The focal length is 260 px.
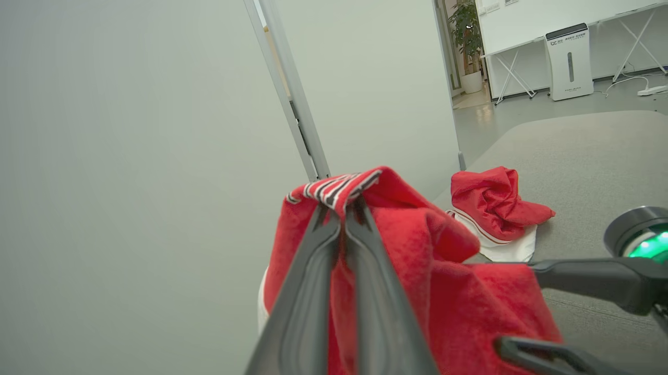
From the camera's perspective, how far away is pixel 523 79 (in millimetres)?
3221

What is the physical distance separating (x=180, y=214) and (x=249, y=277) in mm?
214

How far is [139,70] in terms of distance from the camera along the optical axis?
45.1 centimetres

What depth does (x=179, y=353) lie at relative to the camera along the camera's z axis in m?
0.497

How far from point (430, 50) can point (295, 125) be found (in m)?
0.813

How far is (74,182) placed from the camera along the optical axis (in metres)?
0.398

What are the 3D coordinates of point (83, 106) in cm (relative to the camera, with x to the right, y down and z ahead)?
(-41.2, -12.1, 40.1)

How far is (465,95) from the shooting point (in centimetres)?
487.0

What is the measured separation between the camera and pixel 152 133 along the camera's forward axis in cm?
47.1

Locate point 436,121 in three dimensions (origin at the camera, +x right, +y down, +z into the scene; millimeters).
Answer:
(462, -270, 1172)

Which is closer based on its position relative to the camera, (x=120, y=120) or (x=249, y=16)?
(x=120, y=120)

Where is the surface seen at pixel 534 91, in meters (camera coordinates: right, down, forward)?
(2.525, -1.120, 3.173)

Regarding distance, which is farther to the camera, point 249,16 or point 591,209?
point 249,16

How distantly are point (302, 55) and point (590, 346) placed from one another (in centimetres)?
78.8

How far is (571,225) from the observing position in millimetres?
429

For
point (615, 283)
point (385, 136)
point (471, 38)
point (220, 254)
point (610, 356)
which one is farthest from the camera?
point (471, 38)

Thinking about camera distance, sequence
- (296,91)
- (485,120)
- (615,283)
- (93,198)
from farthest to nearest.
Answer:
(485,120)
(296,91)
(93,198)
(615,283)

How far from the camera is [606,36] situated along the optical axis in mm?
2333

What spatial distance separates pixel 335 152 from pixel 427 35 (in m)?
0.762

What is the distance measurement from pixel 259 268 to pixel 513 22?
152.65 inches

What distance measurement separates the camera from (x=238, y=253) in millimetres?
584

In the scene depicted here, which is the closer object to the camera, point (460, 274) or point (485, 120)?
point (460, 274)

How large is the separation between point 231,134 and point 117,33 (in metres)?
0.259
